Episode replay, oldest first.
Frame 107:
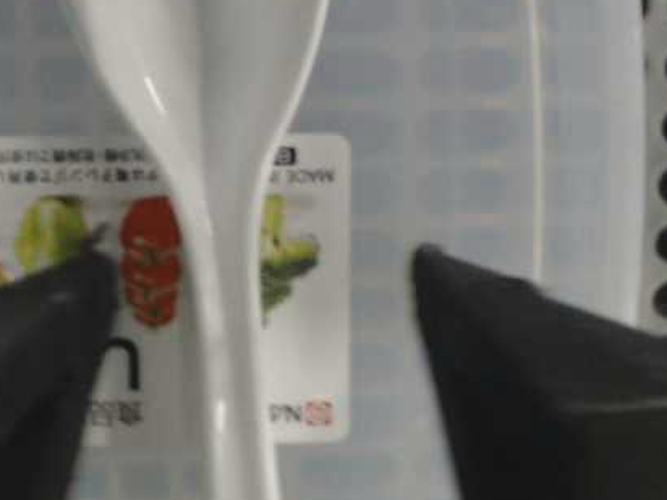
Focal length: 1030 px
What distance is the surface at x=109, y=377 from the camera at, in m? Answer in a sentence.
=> It's roughly 0.174 m from the lens.
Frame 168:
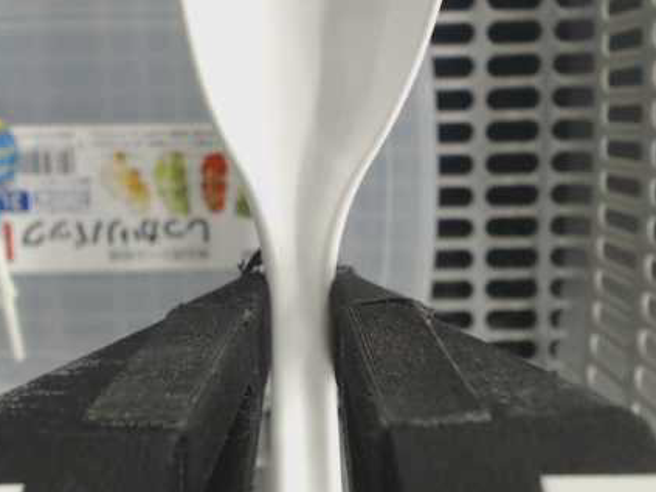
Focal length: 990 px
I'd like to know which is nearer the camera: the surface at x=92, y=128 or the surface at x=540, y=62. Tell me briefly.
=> the surface at x=92, y=128
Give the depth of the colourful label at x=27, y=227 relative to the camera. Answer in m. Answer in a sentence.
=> I'd estimate 0.362 m.
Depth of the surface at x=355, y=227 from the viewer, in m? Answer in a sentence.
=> The depth is 0.371 m.
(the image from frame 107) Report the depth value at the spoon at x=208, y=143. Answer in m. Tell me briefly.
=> 0.160 m from the camera.
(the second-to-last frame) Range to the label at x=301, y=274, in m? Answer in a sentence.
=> Its depth is about 0.173 m.
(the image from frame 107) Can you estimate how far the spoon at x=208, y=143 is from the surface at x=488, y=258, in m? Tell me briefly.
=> Looks like 0.052 m.
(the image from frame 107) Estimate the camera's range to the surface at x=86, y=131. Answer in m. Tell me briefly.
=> Somewhere near 0.164 m.
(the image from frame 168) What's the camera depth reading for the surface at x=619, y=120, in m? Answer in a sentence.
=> The surface at x=619, y=120 sits about 0.423 m away.
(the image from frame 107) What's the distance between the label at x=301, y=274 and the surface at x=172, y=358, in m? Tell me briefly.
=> Close to 0.026 m.
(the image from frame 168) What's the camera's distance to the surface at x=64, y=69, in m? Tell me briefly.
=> Roughly 0.354 m from the viewpoint.
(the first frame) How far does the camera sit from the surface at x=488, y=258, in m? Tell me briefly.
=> 0.176 m or so.
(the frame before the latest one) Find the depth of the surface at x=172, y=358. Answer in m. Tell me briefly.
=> 0.174 m from the camera.
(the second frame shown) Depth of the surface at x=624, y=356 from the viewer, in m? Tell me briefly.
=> About 0.432 m from the camera.
